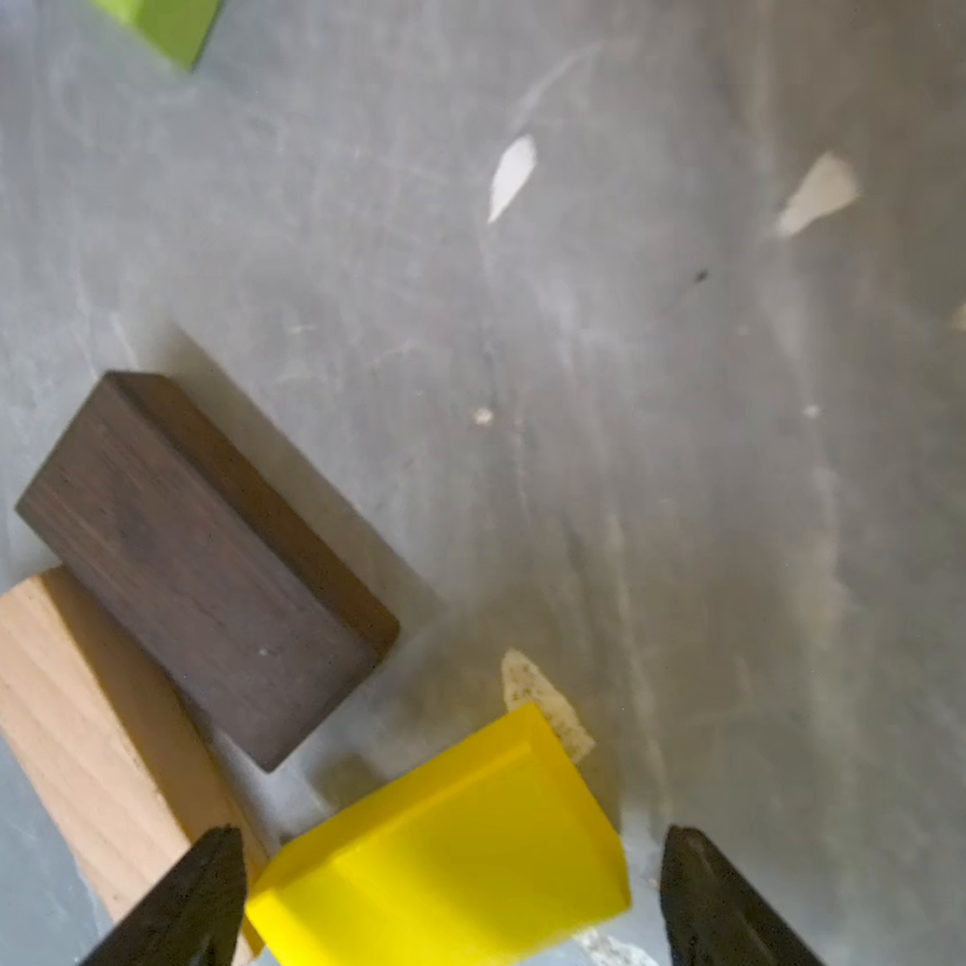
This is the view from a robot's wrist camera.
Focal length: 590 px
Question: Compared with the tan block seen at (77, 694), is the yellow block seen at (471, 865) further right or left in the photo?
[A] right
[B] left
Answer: A

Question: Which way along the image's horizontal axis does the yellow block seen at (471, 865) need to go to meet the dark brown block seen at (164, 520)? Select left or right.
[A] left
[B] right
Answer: A

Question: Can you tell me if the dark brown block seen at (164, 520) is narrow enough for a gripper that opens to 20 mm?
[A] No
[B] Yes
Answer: A

